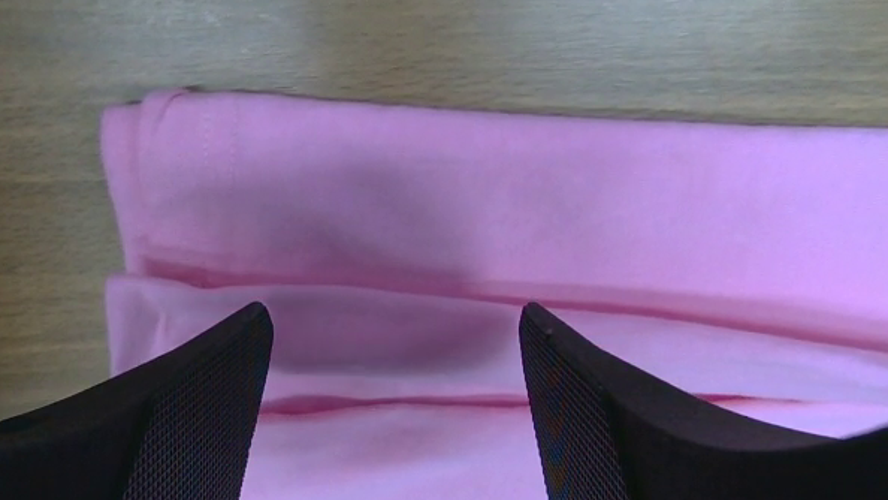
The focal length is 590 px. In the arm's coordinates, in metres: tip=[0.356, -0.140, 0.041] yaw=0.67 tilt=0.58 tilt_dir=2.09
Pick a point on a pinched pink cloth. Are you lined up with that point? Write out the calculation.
Pinched pink cloth: at (719, 255)
Going straight down, the gripper lands at: (387, 290)
Gap right in the picture: about 0.100 m
Gap up in the picture: about 0.006 m
Picture right, in the arm's axes = (cos(yaw), sin(yaw)) = (cos(0.67), sin(0.67)) = (0.784, 0.621)
Picture up, in the arm's axes = (-sin(yaw), cos(yaw)) = (-0.621, 0.784)
Move = gap right * picture right + gap up * picture up = 0.100 * (0.784, 0.621) + 0.006 * (-0.621, 0.784) = (0.075, 0.067) m
Target = tip + move = (0.356, -0.140) + (0.075, 0.067) = (0.431, -0.073) m
Length of the move = sqrt(0.075^2 + 0.067^2) = 0.101 m
Lined up (within 0.02 m)? 0.101 >= 0.02, so no
